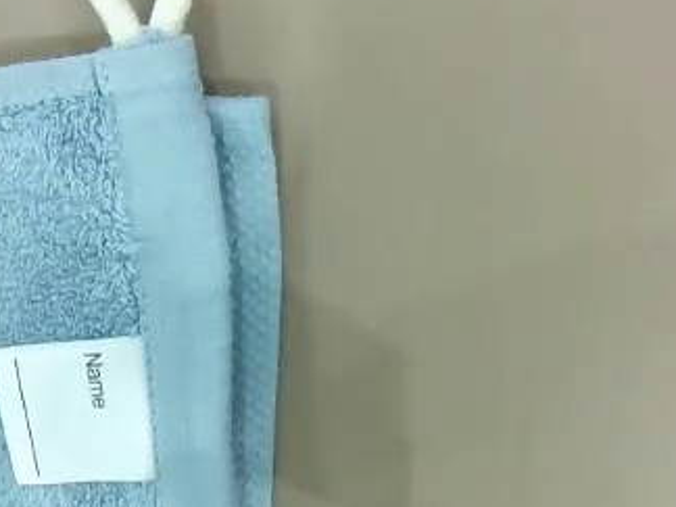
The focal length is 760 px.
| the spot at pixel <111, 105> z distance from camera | 14 cm |
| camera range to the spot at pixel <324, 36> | 14 cm |
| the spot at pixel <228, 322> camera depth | 15 cm |
